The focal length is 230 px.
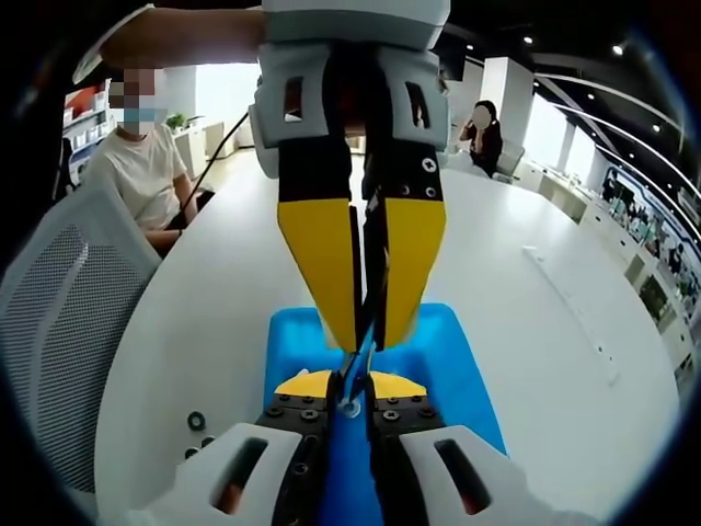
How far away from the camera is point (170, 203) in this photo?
2.030 feet

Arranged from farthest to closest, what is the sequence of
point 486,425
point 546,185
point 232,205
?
point 546,185
point 232,205
point 486,425

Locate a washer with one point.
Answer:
(348, 409)

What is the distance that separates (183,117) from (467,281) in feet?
13.69

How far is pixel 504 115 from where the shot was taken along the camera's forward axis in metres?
2.52

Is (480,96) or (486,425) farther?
(480,96)

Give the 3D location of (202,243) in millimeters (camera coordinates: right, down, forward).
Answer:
(-205, -32, 263)

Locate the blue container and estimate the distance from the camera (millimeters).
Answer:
[460, 363], 127 millimeters

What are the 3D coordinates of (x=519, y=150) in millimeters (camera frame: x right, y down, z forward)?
(1592, -1128, 1596)

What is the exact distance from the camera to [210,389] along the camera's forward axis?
13.2cm

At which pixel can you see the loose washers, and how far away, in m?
(198, 419), 0.111 m

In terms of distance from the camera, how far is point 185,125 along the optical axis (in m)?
2.41

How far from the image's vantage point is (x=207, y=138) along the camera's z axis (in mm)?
2800

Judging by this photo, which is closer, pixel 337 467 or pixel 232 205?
pixel 337 467

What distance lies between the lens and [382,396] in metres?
0.08

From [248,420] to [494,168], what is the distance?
2283 millimetres

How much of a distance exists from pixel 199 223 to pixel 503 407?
445 millimetres

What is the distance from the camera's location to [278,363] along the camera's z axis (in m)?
0.12

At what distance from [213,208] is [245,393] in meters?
0.33

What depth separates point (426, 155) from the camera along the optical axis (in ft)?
0.22

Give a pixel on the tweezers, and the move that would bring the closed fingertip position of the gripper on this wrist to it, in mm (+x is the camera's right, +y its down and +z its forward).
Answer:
(367, 334), offset (0, -39, -49)
